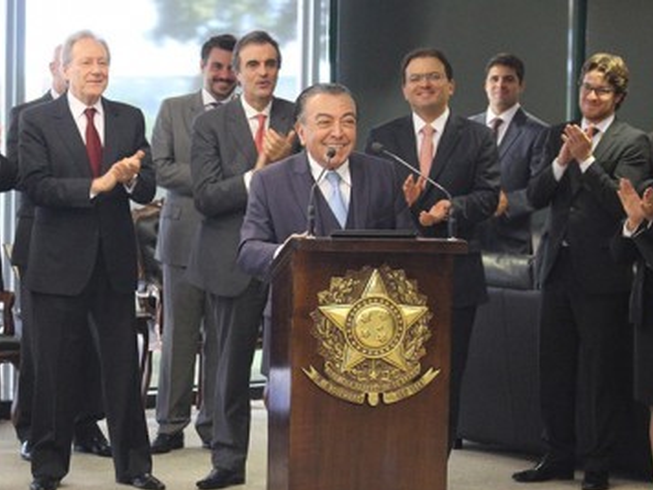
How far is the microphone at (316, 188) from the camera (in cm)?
503.1
